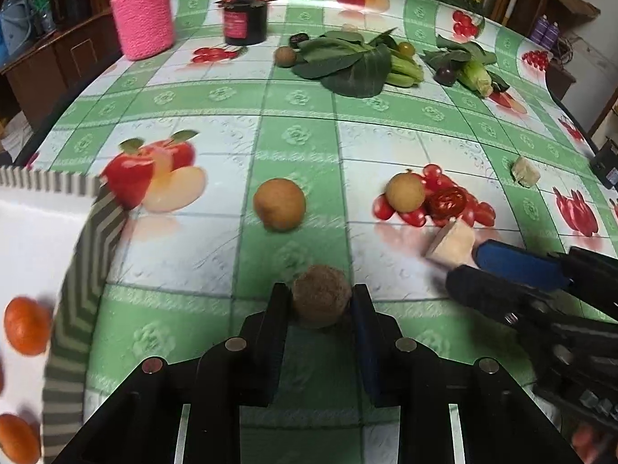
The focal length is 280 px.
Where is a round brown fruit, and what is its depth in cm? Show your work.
Location: (279, 203)
Edges: (252, 205), (306, 205)
Size in the image = 306 - 252 = 54 px
Actual size ≈ 2.8 cm
Depth = focal length * actual size / size in the image = 280 * 2.8 / 54 = 14.5 cm
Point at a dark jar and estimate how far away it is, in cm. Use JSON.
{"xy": [244, 20], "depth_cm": 25.3}
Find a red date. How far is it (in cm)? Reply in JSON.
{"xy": [446, 201], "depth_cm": 15.8}
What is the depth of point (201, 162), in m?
0.170
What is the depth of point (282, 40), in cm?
30.0
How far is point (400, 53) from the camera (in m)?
0.247
